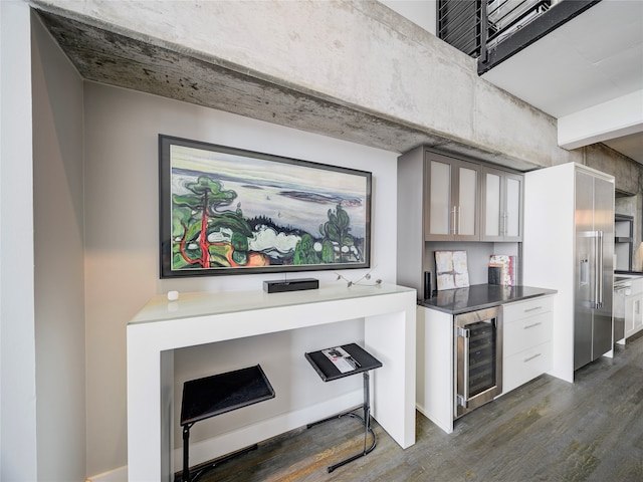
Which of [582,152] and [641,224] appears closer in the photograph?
[582,152]

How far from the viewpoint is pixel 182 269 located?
4.89 feet

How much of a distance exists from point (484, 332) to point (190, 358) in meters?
2.33

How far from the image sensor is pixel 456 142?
79.0 inches

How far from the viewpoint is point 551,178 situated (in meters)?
2.63

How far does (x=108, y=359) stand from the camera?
1361mm

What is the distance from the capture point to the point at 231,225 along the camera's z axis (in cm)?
162

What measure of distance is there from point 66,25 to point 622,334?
598cm

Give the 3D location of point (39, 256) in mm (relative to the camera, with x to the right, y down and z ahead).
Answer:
(-1127, 62, 957)

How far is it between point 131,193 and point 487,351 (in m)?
2.96

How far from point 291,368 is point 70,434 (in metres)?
1.20

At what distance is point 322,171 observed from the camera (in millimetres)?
1935

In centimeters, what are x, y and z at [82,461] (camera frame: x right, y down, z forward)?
(-128, 118, 129)

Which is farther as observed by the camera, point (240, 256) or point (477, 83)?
point (477, 83)

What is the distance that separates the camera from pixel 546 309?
2.51 metres

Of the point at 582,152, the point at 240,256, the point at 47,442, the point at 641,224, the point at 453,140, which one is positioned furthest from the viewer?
the point at 641,224

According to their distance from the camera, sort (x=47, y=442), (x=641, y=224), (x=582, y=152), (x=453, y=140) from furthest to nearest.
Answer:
(x=641, y=224)
(x=582, y=152)
(x=453, y=140)
(x=47, y=442)

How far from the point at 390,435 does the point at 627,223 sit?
6177 mm

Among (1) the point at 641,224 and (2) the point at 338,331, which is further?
(1) the point at 641,224

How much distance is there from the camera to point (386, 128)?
1793 millimetres

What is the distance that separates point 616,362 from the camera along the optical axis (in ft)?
9.59

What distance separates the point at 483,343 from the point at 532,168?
2.08 metres

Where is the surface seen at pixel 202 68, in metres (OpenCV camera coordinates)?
(-0.61, -0.88, 1.22)
